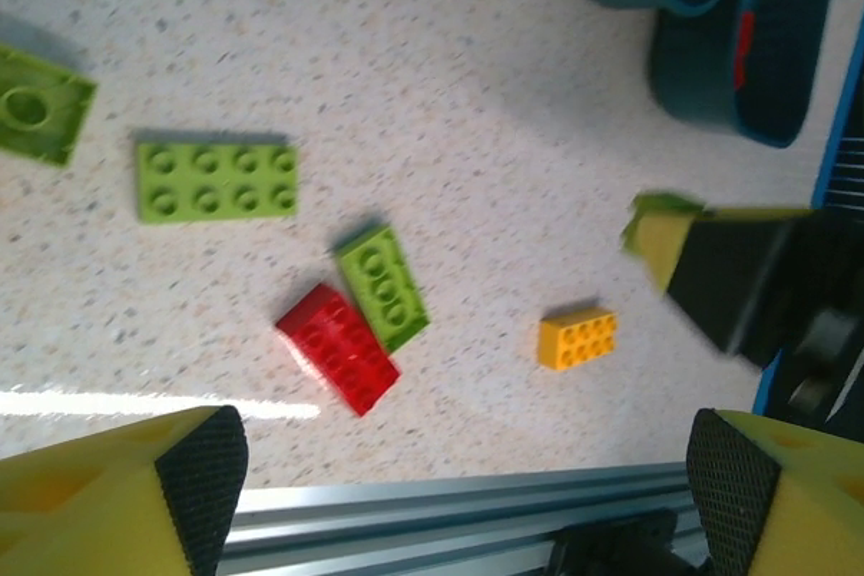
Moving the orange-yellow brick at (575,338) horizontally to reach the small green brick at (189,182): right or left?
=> Left.
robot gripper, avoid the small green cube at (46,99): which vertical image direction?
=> Down.
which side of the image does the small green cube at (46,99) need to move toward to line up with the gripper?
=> Right.
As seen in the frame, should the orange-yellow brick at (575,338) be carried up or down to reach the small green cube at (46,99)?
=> Up.
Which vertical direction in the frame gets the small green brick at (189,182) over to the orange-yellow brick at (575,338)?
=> Down.
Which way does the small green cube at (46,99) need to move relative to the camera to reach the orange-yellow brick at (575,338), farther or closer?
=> Farther.
